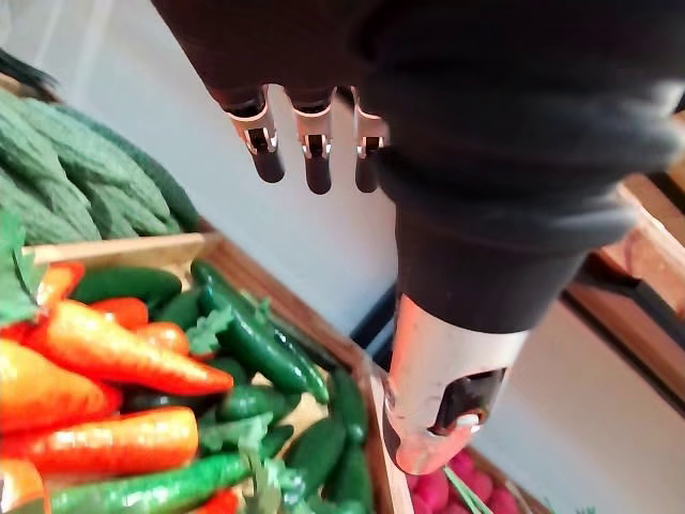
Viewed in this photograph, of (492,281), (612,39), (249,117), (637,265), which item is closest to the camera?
(612,39)

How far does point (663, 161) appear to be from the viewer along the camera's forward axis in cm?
5.1

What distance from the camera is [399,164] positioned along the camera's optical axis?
0.063 m

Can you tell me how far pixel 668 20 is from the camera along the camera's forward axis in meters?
0.034

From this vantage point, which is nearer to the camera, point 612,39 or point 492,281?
point 612,39

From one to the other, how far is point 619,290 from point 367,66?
13.87 inches

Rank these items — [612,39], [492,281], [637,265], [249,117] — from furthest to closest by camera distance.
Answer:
[637,265] > [249,117] > [492,281] > [612,39]

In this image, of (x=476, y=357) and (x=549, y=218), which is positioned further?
(x=476, y=357)

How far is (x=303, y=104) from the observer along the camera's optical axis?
139 mm

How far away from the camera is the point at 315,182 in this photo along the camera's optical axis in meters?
0.211

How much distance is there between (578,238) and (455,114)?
1.21 inches

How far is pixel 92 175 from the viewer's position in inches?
11.09

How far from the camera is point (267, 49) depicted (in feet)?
0.240

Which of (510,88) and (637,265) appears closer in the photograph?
(510,88)

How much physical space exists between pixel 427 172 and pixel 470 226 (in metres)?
0.012

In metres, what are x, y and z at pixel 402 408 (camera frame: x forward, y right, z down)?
(0.094, 0.015, 0.041)

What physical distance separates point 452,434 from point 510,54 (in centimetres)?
9.2

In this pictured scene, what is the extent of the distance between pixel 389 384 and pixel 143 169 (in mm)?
430

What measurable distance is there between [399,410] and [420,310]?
0.126 feet

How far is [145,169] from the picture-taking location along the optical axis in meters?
0.397

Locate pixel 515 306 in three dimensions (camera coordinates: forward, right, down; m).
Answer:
(0.066, 0.033, 0.008)

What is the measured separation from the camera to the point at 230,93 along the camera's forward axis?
0.104 m

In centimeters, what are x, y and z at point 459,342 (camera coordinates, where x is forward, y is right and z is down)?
(7.3, 2.4, 1.7)
